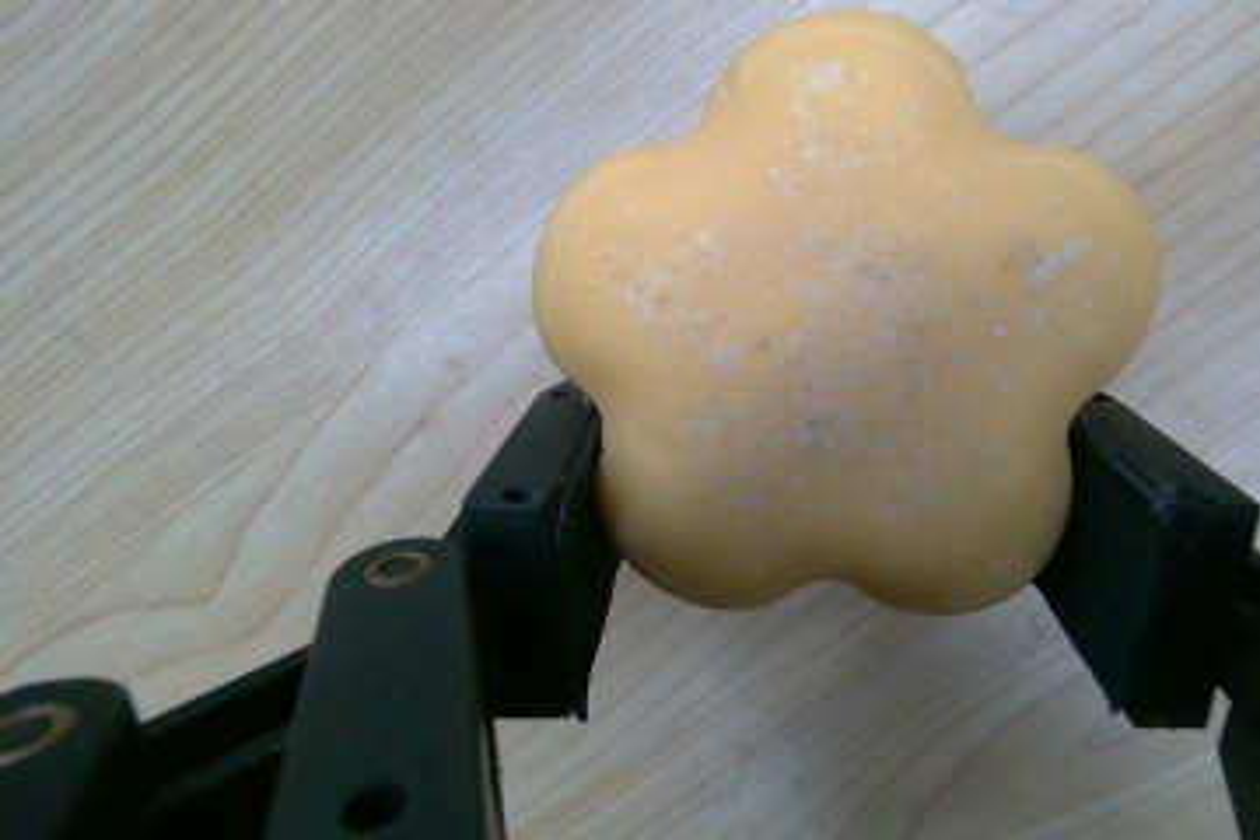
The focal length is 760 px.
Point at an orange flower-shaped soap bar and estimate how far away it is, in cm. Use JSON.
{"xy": [848, 281], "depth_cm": 6.1}
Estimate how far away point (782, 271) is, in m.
0.062
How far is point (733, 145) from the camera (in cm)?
6.3
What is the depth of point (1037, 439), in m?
0.065
